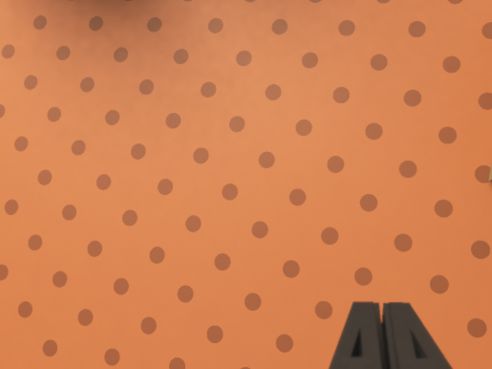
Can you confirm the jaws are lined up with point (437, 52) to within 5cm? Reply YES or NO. YES
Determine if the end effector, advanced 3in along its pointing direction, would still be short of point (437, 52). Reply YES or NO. YES
